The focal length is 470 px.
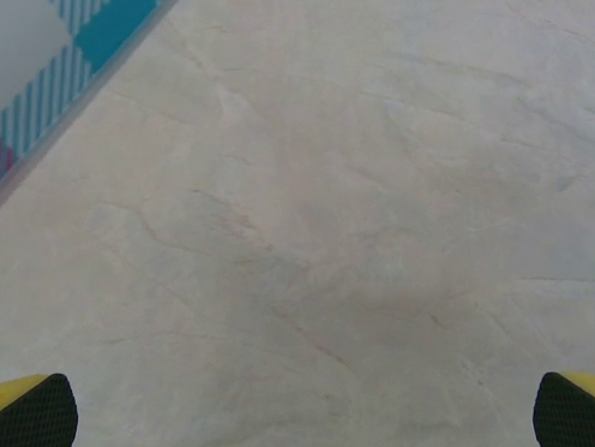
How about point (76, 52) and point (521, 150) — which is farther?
point (76, 52)

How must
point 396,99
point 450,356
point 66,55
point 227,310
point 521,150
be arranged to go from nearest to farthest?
point 450,356
point 227,310
point 521,150
point 396,99
point 66,55

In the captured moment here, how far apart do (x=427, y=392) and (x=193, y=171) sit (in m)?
0.15

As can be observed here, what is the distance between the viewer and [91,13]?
1.107ft

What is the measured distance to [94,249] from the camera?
225 millimetres

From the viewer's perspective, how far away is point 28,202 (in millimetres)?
245

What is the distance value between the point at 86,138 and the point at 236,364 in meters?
0.16

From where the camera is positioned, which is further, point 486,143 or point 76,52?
point 76,52

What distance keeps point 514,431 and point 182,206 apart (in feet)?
0.56

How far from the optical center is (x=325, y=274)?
203 millimetres

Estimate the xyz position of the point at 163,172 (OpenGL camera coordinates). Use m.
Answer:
(-0.069, 0.026, -0.244)

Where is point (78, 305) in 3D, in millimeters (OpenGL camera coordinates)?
(-98, -37, -211)

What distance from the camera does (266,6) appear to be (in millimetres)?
300

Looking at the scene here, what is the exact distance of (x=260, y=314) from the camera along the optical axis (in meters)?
0.20

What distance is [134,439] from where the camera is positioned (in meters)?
0.18

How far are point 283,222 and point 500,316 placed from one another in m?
0.10

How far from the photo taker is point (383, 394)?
0.576ft

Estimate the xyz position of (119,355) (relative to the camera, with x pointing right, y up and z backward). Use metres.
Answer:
(-0.075, -0.055, -0.197)

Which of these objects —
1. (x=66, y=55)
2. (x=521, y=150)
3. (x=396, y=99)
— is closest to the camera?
(x=521, y=150)

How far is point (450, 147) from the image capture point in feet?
0.75

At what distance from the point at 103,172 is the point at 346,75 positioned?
5.56 inches

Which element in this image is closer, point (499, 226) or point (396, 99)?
point (499, 226)

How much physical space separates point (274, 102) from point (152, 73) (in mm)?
82
